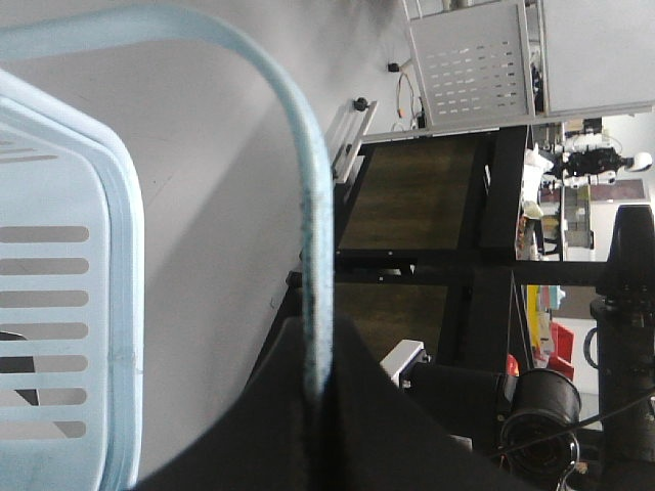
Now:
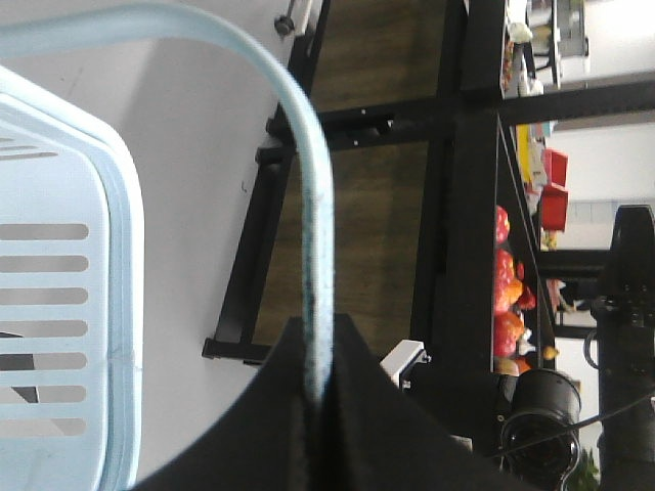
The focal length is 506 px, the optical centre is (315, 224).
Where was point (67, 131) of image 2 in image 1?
moved
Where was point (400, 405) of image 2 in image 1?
on the gripper
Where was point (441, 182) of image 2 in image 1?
[457, 323]
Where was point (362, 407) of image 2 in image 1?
on the gripper
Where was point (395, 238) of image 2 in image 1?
hidden
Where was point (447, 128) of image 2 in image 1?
[466, 277]
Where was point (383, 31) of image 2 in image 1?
[413, 190]
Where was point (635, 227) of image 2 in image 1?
moved
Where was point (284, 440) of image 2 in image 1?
on the gripper
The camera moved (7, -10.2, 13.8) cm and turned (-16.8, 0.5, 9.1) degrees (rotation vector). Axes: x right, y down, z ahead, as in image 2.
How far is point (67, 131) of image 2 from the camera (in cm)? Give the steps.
Same point in image 1: it moved, so can't triangulate
Depth by eye ≈ 23.0 cm
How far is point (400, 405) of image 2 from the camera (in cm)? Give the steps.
Same point in image 1: it moves with the camera, so can't triangulate
Depth by eye ≈ 8.0 cm
